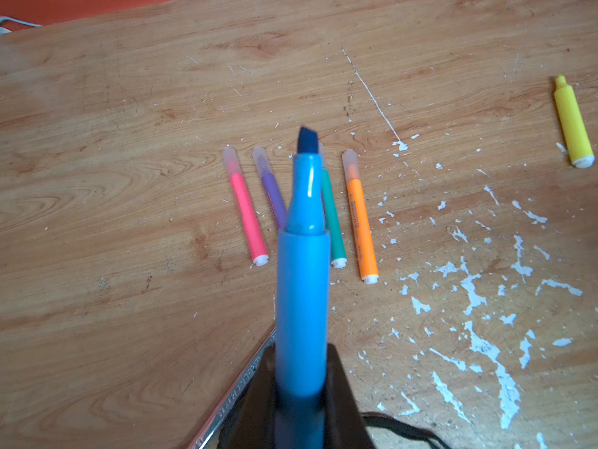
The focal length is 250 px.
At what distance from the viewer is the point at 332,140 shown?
297 millimetres

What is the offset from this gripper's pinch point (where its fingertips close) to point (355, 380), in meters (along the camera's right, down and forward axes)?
(0.049, 0.072, 0.117)

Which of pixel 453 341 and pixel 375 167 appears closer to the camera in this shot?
pixel 453 341

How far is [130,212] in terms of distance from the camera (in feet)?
0.907

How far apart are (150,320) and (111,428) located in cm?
7.9

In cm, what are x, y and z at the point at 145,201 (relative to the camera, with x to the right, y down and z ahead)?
(-17.3, -2.4, 28.1)

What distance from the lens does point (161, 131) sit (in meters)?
0.315

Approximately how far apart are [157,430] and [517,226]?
1.198 ft

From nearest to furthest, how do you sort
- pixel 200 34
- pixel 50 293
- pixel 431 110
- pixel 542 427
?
pixel 542 427
pixel 50 293
pixel 431 110
pixel 200 34

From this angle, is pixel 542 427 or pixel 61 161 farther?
pixel 61 161

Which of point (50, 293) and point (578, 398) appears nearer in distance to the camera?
point (578, 398)

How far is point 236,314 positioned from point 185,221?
0.356ft

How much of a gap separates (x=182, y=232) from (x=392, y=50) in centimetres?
35.3

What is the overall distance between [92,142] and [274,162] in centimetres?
23.9

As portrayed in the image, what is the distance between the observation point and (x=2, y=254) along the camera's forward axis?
266 mm

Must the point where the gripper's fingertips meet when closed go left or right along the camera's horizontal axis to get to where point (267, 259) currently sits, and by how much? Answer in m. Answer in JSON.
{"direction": "left", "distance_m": 0.028}

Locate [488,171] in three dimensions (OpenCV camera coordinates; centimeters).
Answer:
(20.3, -5.3, 27.3)

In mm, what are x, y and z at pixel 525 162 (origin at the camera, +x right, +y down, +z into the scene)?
(244, -62, 274)

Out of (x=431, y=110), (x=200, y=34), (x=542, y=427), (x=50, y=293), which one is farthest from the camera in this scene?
(x=200, y=34)

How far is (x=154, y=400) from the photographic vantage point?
214 millimetres

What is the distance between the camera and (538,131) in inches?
11.31

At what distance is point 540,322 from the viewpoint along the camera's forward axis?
0.221 m

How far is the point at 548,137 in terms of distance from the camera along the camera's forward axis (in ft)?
0.932

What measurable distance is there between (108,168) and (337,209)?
0.278 m

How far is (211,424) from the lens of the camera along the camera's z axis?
0.201 metres

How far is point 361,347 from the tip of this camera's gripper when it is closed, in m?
0.146

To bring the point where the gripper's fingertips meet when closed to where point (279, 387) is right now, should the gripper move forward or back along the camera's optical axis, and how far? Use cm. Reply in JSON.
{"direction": "back", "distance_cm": 2.0}
